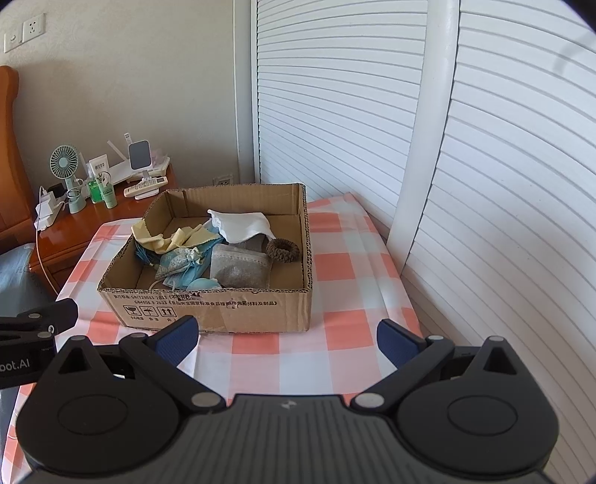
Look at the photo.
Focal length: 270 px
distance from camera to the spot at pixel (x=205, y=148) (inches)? The spot at pixel (x=205, y=148) sits 39.0 in from the camera.
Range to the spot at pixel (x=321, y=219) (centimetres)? The spot at pixel (x=321, y=219) has a depth from the camera of 50.2 cm.
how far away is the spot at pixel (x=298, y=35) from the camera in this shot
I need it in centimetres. The distance from the camera to the spot at pixel (x=298, y=35) is 53.7 cm.
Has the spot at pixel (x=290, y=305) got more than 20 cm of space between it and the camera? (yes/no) yes
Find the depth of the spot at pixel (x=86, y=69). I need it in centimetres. The depth of the spot at pixel (x=86, y=69) is 57.8 cm.
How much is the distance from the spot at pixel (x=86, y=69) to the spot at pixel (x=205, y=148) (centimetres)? The actual distance between the spot at pixel (x=86, y=69) and the spot at pixel (x=205, y=148) is close to 57.7 cm.
